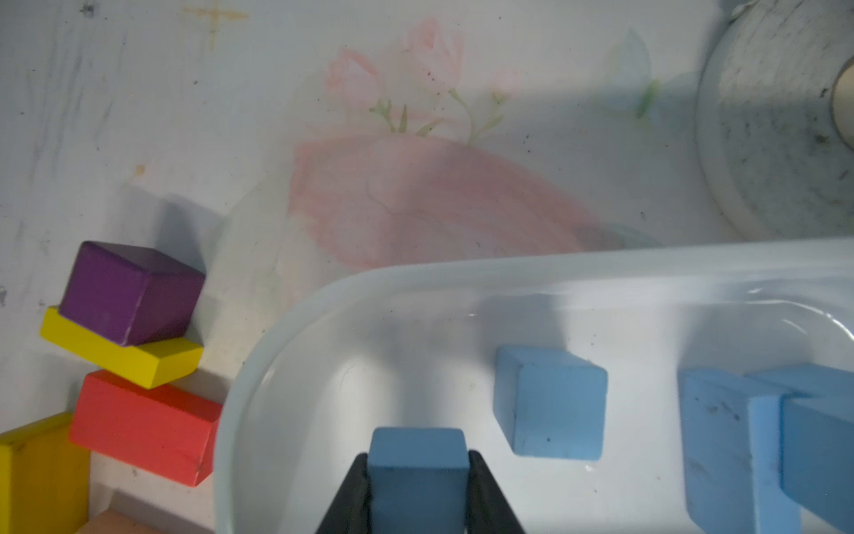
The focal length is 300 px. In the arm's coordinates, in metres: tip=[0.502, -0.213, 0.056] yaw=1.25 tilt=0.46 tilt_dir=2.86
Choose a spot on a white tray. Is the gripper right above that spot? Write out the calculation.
White tray: at (380, 353)
Spot straight below the gripper: (417, 455)
Gap right in the image ≈ -0.016 m
Gap up in the image ≈ 0.023 m
Image right, in the arm's axes = (cos(yaw), sin(yaw)) = (cos(1.25), sin(1.25)) = (0.315, 0.949)
Image up, in the arm's axes = (-sin(yaw), cos(yaw)) = (-0.949, 0.315)
Move = gap right × image right + gap up × image up = -0.016 × (0.315, 0.949) + 0.023 × (-0.949, 0.315) = (-0.027, -0.008) m
Goal = tip + move = (0.502, -0.213) + (-0.027, -0.008) = (0.475, -0.221) m
Distance to move = √((-0.027)² + (-0.008)²) = 0.028 m
Lined up (within 0.02 m)? 0.028 ≥ 0.02, so no
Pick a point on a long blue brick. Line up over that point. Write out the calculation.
Long blue brick: at (736, 499)
Spot straight below the gripper: (417, 455)
Gap right in the image ≈ 0.111 m
Gap up in the image ≈ -0.019 m
Image right, in the arm's axes = (cos(yaw), sin(yaw)) = (cos(1.25), sin(1.25)) = (0.315, 0.949)
Image up, in the arm's axes = (-sin(yaw), cos(yaw)) = (-0.949, 0.315)
Move = gap right × image right + gap up × image up = 0.111 × (0.315, 0.949) + (-0.019) × (-0.949, 0.315) = (0.053, 0.099) m
Goal = tip + move = (0.502, -0.213) + (0.053, 0.099) = (0.555, -0.114) m
Distance to move = √(0.053² + 0.099²) = 0.112 m
Lined up to begin with (within 0.02 m)? 0.112 ≥ 0.02, so no
